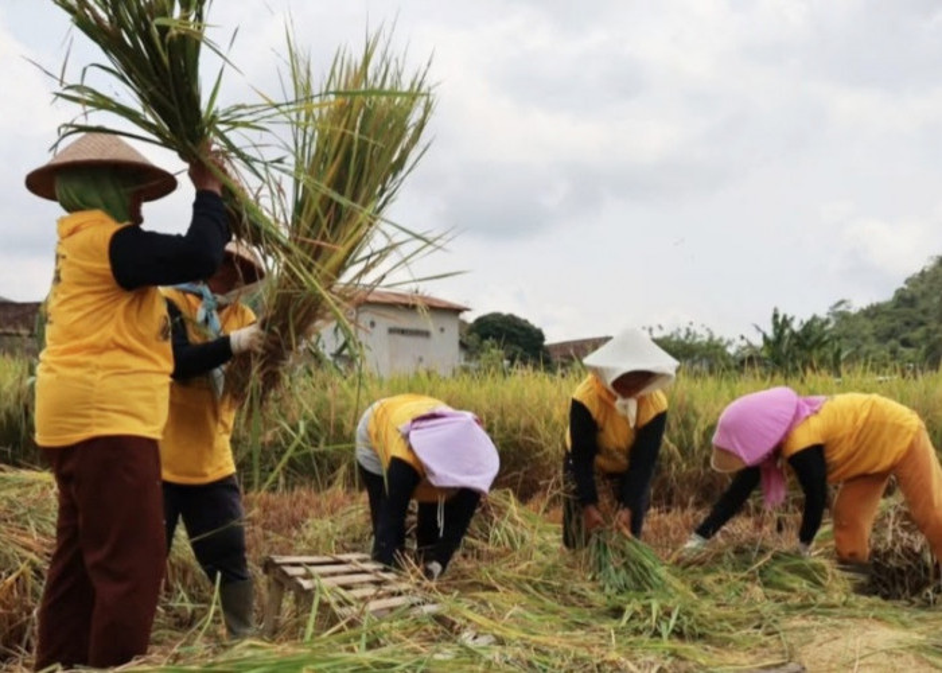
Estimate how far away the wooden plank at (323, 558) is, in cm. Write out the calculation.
Opposite edges: (263, 561), (371, 558)
Physical size ≈ 32.3 cm
Size in the image = √((371 - 263)² + (561 - 558)²) = 108 px
Focal length ≈ 1010 px
Distance from the camera = focal length × physical size / size in the image = 1010 × 32.3 / 108 = 302.1 cm
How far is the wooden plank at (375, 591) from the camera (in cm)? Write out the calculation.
Opposite edges: (343, 595), (409, 586)
Physical size ≈ 17.6 cm
Size in the image = √((409 - 343)² + (595 - 586)²) = 67 px
Distance from the camera = focal length × physical size / size in the image = 1010 × 17.6 / 67 = 265.3 cm
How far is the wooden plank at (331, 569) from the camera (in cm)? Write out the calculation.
Opposite edges: (284, 572), (382, 568)
Physical size ≈ 28.0 cm
Size in the image = √((382 - 284)² + (572 - 568)²) = 98 px
Distance from the camera = focal length × physical size / size in the image = 1010 × 28.0 / 98 = 288.6 cm
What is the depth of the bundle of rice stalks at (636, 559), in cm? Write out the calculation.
Opposite edges: (605, 529), (668, 591)
Physical size ≈ 31.6 cm
Size in the image = √((668 - 605)² + (591 - 529)²) = 88 px
Distance from the camera = focal length × physical size / size in the image = 1010 × 31.6 / 88 = 362.7 cm
